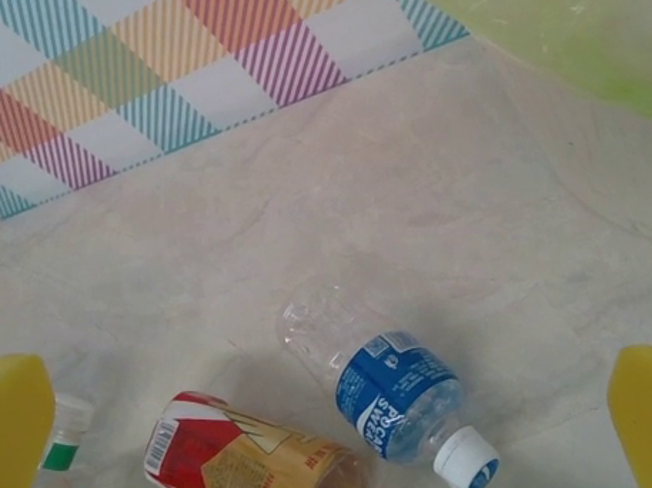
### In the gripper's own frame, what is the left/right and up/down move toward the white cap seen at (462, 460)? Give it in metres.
0.073 metres to the right / 0.192 metres down.

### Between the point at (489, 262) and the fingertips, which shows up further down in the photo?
The fingertips.

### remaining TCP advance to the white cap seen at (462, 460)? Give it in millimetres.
Around 125 millimetres.

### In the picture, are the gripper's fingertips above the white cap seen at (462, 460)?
Yes.

